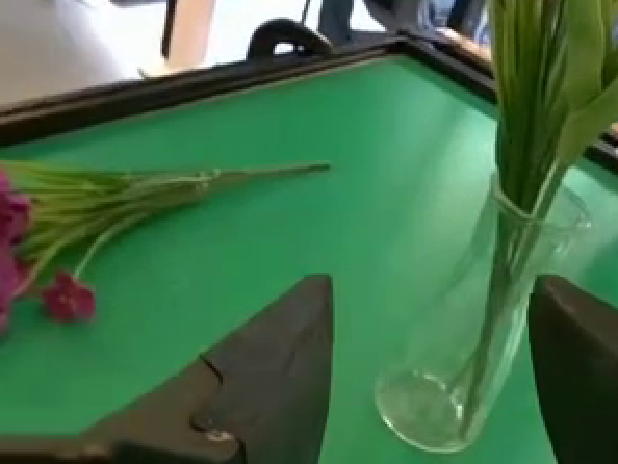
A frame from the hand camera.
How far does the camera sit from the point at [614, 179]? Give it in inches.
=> 28.1 in
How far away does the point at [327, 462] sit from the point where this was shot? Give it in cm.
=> 34.1 cm
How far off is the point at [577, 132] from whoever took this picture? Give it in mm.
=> 243 mm
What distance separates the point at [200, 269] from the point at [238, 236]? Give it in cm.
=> 4.6 cm
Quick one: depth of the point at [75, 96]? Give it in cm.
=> 51.2 cm
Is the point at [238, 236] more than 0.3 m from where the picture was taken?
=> yes
